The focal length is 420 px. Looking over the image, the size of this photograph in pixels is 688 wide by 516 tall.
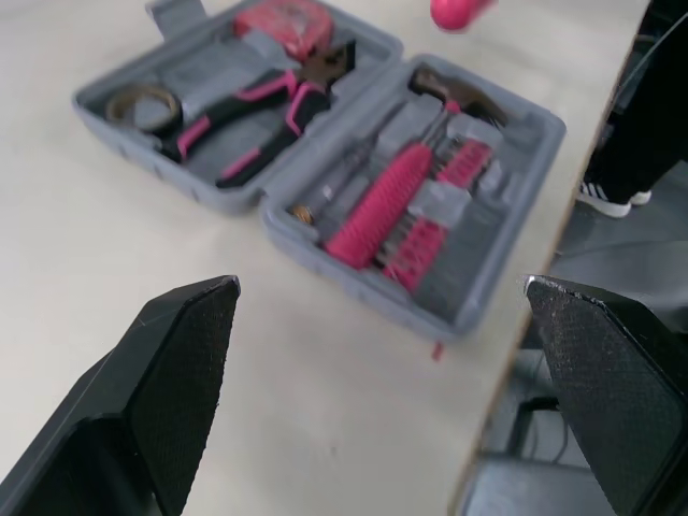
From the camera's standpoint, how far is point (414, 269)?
8.23 inches

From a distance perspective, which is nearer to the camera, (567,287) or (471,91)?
(567,287)

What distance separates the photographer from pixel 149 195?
0.725ft

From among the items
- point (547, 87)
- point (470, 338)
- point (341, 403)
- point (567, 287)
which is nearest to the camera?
point (567, 287)

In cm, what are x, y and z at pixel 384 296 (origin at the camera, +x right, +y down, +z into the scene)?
(1.6, 1.8, 19.3)

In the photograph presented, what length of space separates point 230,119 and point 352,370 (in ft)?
0.539

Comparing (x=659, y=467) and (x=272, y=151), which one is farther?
(x=272, y=151)

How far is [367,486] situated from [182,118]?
0.718 feet

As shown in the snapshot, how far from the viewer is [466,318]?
0.647 ft

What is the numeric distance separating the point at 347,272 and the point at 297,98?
0.413 ft

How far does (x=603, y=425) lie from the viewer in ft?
0.244

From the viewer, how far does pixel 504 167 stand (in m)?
0.269

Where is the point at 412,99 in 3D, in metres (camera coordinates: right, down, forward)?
(0.044, -0.111, 0.293)

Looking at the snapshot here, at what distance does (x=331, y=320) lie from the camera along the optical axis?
7.90 inches

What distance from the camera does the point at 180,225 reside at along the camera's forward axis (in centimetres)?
21.5

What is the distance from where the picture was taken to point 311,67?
28.2 cm

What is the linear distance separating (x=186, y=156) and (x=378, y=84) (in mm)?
137

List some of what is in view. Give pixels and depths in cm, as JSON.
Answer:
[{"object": "hammer", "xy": [381, 200], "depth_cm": 23.0}, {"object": "red tape measure", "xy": [286, 18], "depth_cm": 30.2}, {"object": "tape roll", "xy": [139, 104], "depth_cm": 24.6}]
